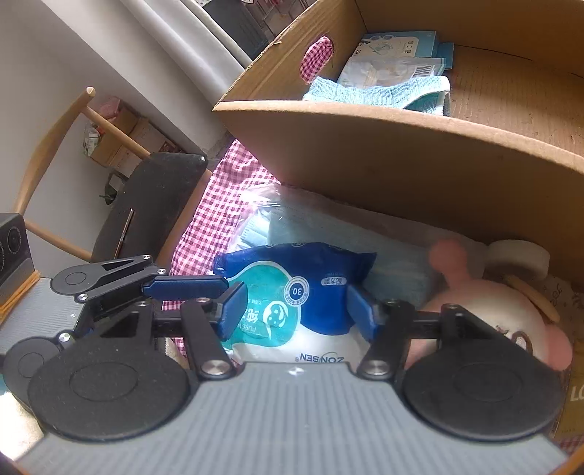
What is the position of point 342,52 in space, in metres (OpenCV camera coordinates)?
(0.062, -0.235, 0.309)

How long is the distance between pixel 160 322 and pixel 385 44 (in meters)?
0.401

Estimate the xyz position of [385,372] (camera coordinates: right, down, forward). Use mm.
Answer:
(23, 37, 60)

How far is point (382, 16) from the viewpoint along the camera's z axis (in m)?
0.294

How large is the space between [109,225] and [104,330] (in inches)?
29.65

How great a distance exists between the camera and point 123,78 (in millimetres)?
861

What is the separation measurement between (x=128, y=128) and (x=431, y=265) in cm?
152.3

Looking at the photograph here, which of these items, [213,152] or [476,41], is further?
[213,152]

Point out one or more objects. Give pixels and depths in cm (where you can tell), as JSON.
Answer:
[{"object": "blue-and-white wet-wipe pack", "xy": [303, 303]}, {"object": "cardboard box", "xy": [365, 146]}, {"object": "blue towel", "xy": [383, 93], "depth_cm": 23.6}, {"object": "plush toy", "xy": [503, 310]}]

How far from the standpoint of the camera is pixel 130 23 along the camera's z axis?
0.724m

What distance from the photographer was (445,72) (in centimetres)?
26.6

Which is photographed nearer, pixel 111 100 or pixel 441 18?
pixel 441 18

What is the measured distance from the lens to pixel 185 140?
126.6 cm

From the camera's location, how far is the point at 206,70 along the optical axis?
3.262 ft

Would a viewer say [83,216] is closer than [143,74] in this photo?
No

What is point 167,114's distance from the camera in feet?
3.581

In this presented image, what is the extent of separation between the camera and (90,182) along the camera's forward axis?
125.9 cm

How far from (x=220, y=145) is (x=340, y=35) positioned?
3.619 ft
